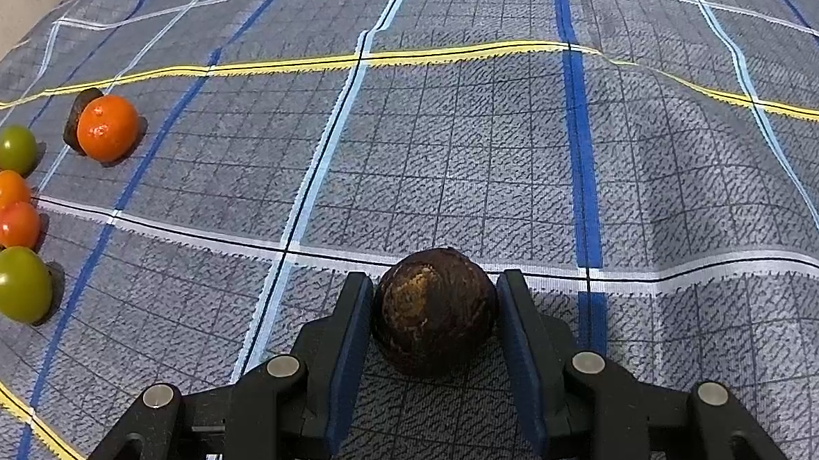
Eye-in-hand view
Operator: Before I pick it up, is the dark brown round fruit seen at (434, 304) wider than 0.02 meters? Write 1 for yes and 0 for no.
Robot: 1
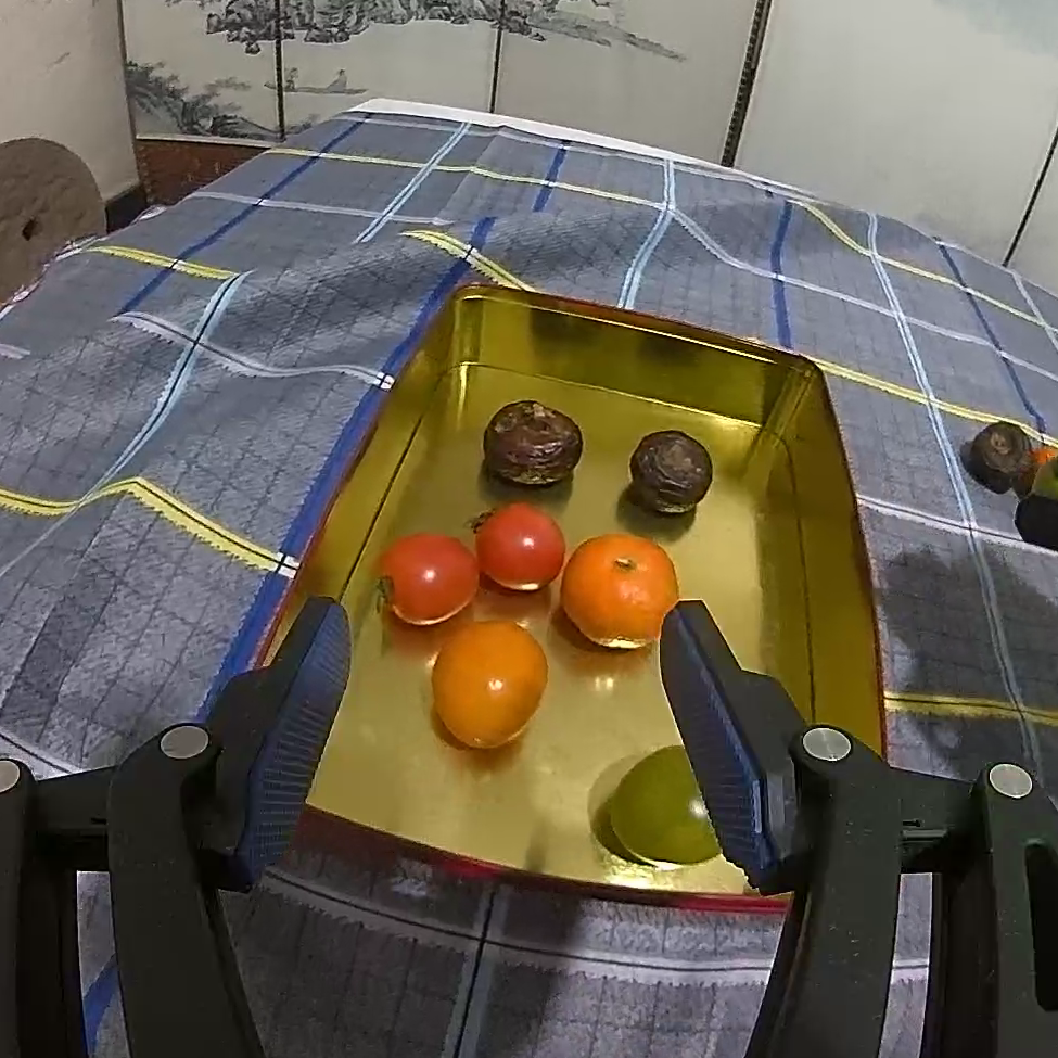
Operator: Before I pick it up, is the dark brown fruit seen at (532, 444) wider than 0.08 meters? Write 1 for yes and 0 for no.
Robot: 0
